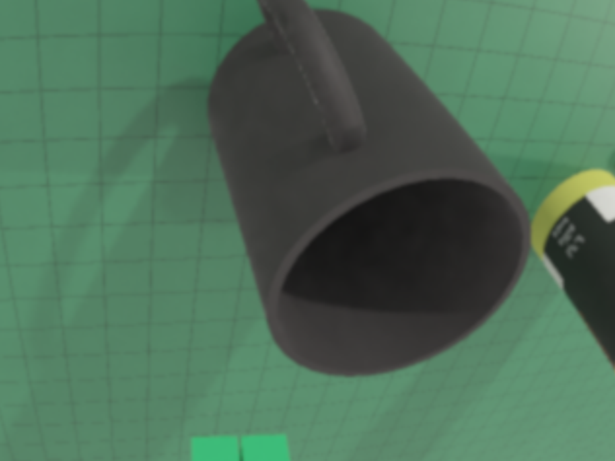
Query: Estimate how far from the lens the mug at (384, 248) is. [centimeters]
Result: 25.0
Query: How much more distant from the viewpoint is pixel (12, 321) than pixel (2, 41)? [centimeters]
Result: 8.9
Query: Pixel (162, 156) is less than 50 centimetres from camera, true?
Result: yep
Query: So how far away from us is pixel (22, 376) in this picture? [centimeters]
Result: 32.6
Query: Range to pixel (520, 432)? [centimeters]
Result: 53.9
